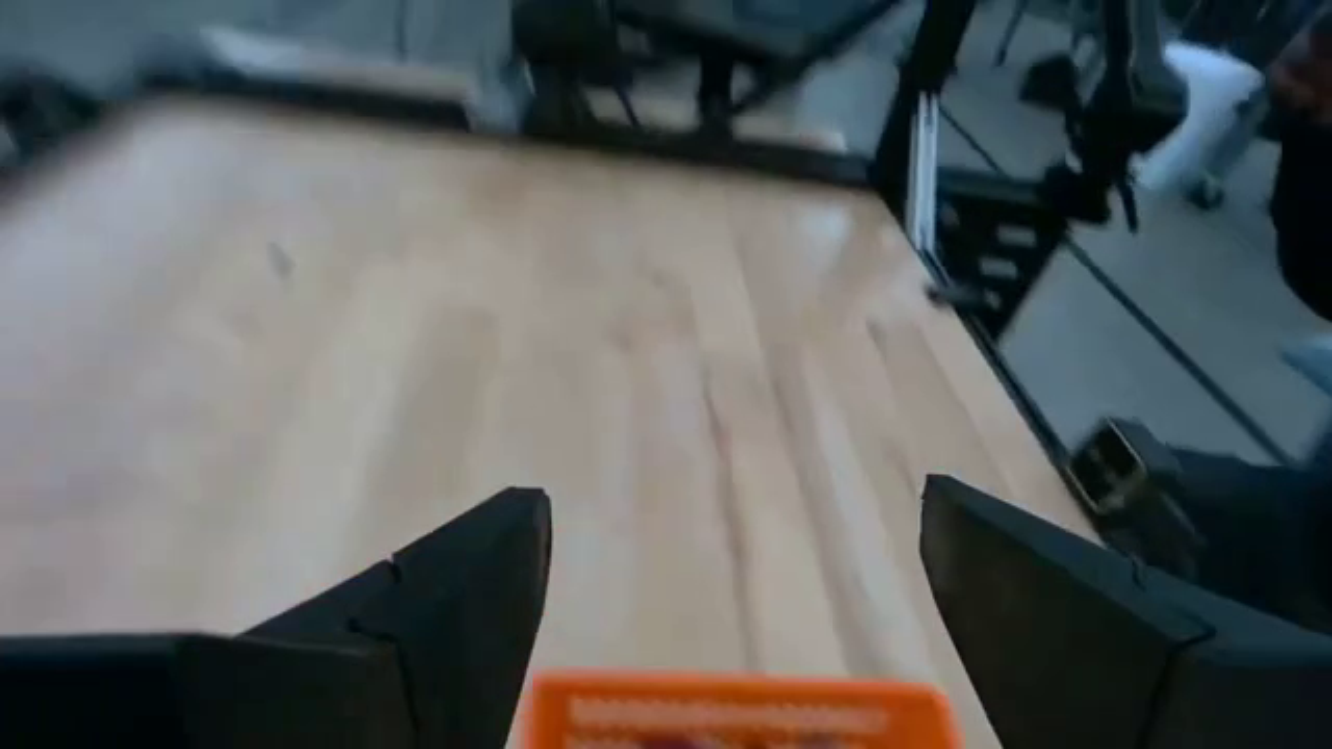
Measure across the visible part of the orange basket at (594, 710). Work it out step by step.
Physical size ≈ 14.8 cm
Opposite edges: (529, 710), (948, 710)
Apparent size = 948 - 529 = 419 px
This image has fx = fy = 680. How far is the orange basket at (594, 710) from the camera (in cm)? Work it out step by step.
Distance from the camera = focal length · physical size / apparent size = 680 · 14.8 / 419 = 24.0 cm
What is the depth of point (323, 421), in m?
0.361
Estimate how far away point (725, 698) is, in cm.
23.5
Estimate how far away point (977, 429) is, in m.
0.454
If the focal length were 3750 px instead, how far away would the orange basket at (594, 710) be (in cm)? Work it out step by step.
Distance from the camera = focal length · physical size / apparent size = 3750 · 14.8 / 419 = 132.5 cm
